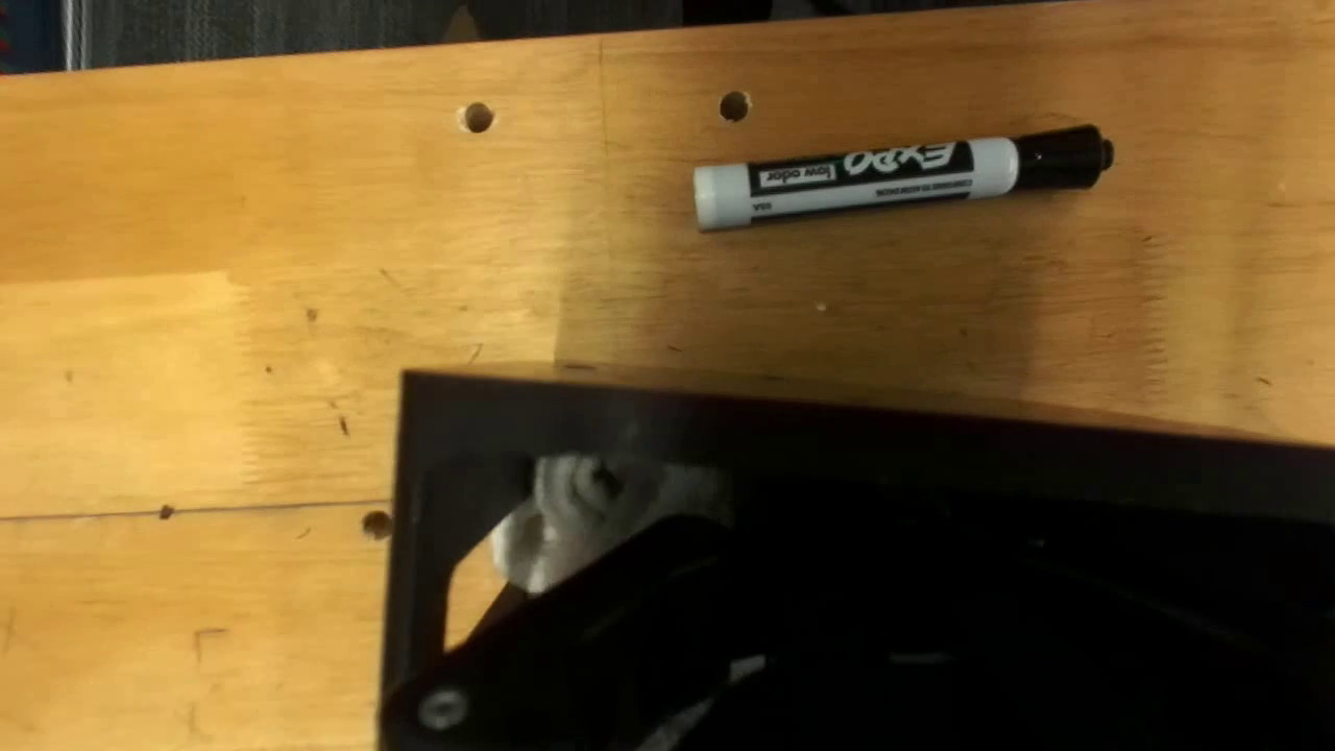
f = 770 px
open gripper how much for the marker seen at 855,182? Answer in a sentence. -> For the marker seen at 855,182, the width is 16 millimeters.
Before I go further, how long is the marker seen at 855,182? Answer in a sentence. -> Based on the photo, the length of the marker seen at 855,182 is estimated at 118 millimeters.
